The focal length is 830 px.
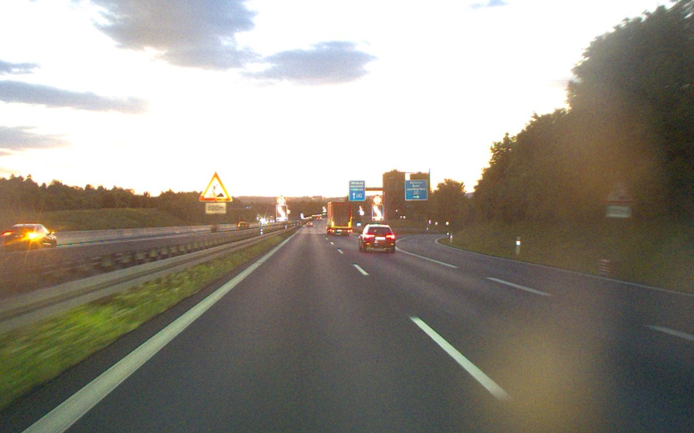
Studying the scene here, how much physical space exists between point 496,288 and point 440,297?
3.04 metres

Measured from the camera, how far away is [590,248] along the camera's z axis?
34.7m

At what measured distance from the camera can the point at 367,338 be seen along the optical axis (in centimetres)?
1096

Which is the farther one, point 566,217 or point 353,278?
point 566,217

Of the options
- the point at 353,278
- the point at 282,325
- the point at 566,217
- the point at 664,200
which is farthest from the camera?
the point at 566,217

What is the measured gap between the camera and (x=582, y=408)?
23.0 ft

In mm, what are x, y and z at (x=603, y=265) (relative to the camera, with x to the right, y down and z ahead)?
(9037, 1647, 29653)

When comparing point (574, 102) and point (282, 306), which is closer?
point (282, 306)

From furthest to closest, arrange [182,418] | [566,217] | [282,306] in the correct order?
1. [566,217]
2. [282,306]
3. [182,418]

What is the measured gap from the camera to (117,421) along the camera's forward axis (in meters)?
6.31

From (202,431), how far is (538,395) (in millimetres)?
3180

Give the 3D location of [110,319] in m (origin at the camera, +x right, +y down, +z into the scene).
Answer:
(-3.18, 1.32, 11.11)

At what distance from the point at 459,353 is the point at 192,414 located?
4200 millimetres

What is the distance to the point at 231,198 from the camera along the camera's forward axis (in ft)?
97.9

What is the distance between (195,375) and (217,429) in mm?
2120

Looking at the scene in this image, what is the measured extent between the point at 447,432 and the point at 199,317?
7790mm

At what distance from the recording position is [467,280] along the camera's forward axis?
905 inches

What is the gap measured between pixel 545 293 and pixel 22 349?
13048mm

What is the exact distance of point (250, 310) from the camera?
14578 millimetres

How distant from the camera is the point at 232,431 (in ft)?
20.0

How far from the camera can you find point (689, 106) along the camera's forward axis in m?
35.2

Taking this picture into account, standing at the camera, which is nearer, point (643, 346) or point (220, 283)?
point (643, 346)

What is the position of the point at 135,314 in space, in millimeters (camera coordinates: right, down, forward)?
(-3364, 1481, 13204)
